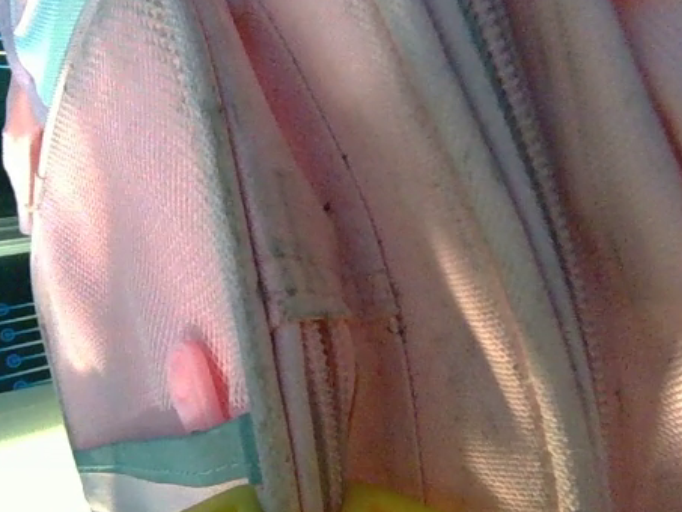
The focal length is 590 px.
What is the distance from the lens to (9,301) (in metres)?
0.755

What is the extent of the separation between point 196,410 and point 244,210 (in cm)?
4.9

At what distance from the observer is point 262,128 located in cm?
9.9

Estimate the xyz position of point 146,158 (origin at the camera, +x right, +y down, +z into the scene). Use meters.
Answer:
(-0.041, -0.020, 0.123)

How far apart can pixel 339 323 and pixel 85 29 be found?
0.315 ft

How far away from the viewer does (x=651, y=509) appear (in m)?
0.099

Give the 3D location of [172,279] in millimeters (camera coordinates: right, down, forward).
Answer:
(-36, 5, 122)

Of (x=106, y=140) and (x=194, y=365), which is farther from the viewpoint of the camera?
(x=106, y=140)

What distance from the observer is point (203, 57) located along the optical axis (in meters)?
0.099

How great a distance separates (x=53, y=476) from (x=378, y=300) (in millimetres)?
540

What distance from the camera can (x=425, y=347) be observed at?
0.107 m

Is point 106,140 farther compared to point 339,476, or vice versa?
point 106,140

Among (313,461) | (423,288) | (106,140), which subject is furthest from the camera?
(106,140)

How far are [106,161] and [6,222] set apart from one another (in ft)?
2.463

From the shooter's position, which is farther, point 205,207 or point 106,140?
point 106,140

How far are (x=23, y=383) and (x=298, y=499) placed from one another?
2.526ft

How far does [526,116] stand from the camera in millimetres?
100

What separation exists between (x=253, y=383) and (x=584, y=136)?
0.066 meters

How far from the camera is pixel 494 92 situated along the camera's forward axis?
9.8 centimetres

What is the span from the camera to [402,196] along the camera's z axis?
102mm

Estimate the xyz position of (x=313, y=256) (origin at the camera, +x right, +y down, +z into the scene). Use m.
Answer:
(-0.004, 0.000, 0.095)

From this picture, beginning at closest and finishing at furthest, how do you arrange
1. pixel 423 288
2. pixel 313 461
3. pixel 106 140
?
pixel 313 461 < pixel 423 288 < pixel 106 140

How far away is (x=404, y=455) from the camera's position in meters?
0.104
